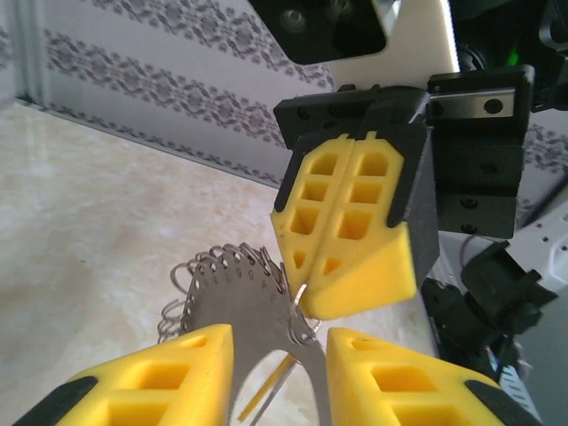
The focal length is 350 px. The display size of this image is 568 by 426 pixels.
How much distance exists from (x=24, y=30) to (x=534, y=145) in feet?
3.030

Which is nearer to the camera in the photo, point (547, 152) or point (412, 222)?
point (412, 222)

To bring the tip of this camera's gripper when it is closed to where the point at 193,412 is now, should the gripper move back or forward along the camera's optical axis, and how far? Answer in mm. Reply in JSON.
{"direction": "back", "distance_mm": 36}

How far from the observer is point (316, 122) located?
15.8cm

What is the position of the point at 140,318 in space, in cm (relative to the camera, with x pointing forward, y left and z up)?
(36.3, 14.3, -10.7)

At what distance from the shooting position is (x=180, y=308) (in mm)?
386

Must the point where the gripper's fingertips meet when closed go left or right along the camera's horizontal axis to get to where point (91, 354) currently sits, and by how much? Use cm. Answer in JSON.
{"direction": "left", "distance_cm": 17.4}

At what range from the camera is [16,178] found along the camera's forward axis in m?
0.456

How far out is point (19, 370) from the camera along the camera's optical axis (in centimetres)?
29.3

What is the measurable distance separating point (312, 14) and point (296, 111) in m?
0.047

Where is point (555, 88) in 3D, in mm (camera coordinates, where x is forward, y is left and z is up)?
(187, -150, 69)

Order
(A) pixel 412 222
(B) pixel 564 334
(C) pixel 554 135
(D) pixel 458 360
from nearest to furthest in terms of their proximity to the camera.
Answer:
1. (A) pixel 412 222
2. (D) pixel 458 360
3. (B) pixel 564 334
4. (C) pixel 554 135

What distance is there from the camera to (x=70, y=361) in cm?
31.0

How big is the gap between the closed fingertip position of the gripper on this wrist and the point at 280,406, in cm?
28.8

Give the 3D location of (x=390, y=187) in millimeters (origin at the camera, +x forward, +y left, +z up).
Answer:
(112, -36, 9)

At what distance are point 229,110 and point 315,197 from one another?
22.34 inches

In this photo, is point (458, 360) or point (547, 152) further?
point (547, 152)

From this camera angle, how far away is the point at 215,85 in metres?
0.631

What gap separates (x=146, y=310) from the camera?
37.2 cm

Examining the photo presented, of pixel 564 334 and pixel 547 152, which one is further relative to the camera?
pixel 547 152

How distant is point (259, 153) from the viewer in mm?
699

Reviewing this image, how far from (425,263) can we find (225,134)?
605 millimetres

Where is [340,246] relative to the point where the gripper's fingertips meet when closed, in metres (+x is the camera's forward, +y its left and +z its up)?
(0.018, -0.019, 0.025)

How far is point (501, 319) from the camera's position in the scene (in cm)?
40.4

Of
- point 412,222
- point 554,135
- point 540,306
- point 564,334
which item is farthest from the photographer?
point 554,135

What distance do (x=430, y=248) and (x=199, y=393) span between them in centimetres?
10.0

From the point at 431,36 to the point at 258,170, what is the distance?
605 mm
